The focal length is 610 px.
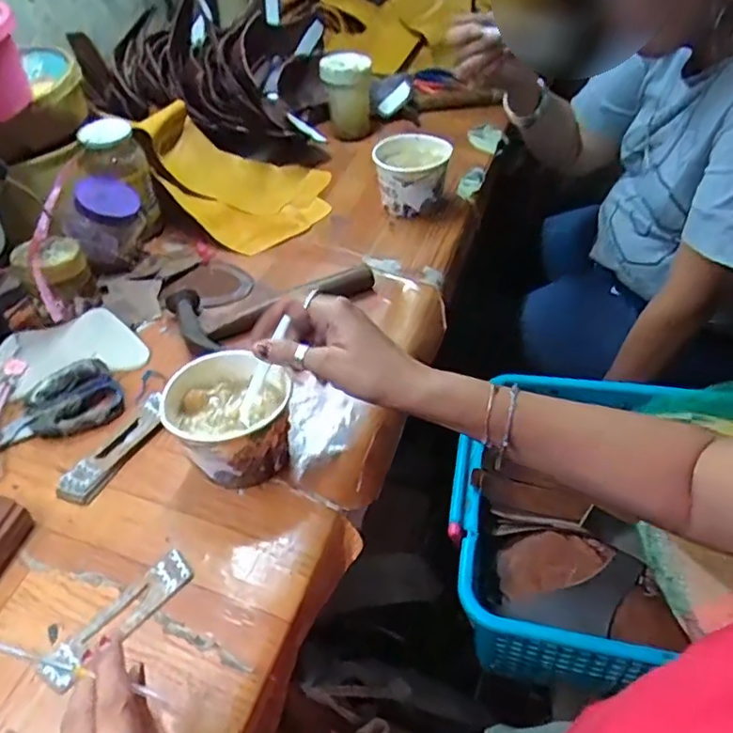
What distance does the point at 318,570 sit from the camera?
0.462m

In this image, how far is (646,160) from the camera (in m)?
0.772

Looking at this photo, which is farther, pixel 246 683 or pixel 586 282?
pixel 586 282

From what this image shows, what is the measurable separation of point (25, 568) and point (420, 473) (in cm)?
81.0

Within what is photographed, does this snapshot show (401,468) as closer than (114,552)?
No

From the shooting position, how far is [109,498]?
50.4 centimetres

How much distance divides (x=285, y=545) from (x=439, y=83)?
954mm

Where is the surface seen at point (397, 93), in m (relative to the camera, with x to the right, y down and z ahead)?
(0.053, -0.460, 1.037)

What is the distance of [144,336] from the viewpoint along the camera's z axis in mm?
657

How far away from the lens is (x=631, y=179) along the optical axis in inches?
32.35

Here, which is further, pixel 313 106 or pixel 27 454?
pixel 313 106

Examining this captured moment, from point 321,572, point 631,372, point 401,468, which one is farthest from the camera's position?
point 401,468

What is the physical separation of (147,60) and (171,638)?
2.662ft

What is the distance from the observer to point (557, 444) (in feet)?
1.456

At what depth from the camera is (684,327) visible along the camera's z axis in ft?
2.360

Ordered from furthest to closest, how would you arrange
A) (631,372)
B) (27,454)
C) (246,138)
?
(246,138), (631,372), (27,454)

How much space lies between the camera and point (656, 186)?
0.727 meters

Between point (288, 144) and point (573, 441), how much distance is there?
689 mm

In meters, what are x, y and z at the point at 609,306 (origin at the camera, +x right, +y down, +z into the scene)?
(0.364, -0.089, 0.921)

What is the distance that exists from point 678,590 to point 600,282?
1.518ft

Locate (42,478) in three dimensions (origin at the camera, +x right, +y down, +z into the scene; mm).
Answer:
(-275, 96, 523)

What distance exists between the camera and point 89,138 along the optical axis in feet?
2.397

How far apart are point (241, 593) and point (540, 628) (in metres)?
0.255
